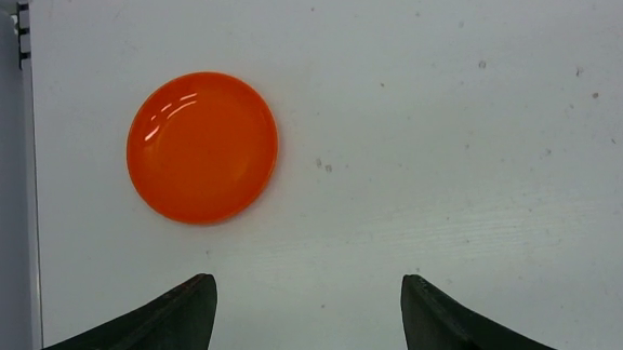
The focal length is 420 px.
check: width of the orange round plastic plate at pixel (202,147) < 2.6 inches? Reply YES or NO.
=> NO
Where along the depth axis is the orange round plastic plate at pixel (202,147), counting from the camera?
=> Looks like 41.0 centimeters.
